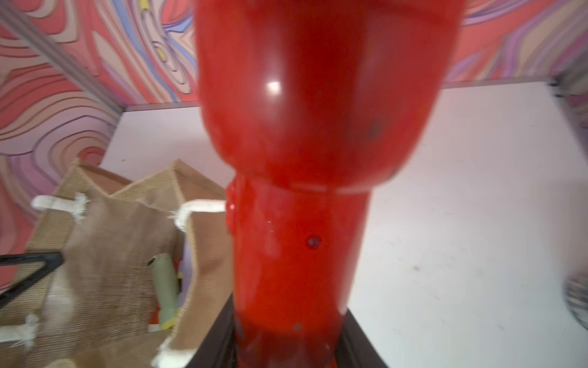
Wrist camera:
Measured from the camera, the farther of point <111, 293> and point <488, 142> is point <488, 142>.
The bag seen at <165, 286> is at a depth of 35.7cm.
Point <171, 73> lies at a distance from the bag seen at <165, 286> of about 51.0cm.
Looking at point <528, 101> and point <470, 256>, the camera sits closer to point <470, 256>.
The estimated depth of point <472, 240> from the camera is 36.7cm.
The distance between the lens and point <171, 29> is 47.0cm.
Point <171, 73> sits 57.1cm from the camera.
